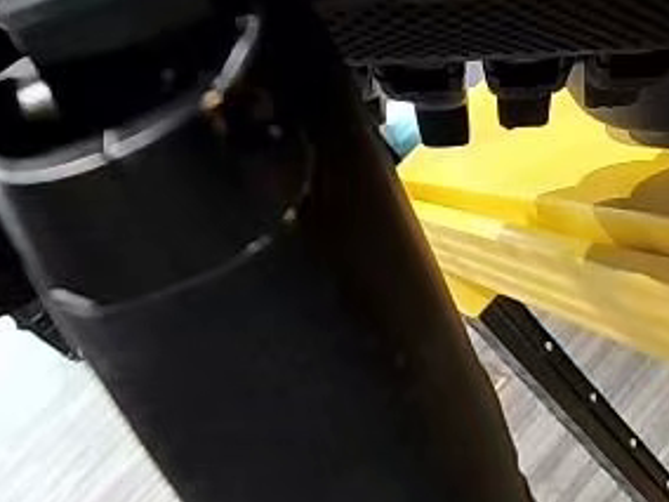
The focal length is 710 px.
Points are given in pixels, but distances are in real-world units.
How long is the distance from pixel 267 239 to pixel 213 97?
11 millimetres

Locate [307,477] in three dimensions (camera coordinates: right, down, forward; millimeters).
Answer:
(-2, 20, 63)

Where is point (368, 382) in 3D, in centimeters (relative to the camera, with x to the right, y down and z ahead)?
(0.3, 1.1, 6.0)

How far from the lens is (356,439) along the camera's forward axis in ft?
0.202

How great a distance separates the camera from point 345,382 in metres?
0.060

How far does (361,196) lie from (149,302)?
1.8cm

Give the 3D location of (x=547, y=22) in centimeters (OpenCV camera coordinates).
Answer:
(2.0, -2.1, 6.5)

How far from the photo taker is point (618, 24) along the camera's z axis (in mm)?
62

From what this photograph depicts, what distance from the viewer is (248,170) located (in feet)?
0.180

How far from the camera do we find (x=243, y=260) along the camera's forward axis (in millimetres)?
56

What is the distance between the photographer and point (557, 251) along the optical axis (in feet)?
0.671

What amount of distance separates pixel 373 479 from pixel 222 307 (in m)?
0.021

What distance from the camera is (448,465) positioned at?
6.4cm

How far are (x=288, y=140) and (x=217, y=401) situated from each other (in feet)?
0.074

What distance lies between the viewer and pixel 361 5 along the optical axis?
0.065 metres

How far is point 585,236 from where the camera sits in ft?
0.655
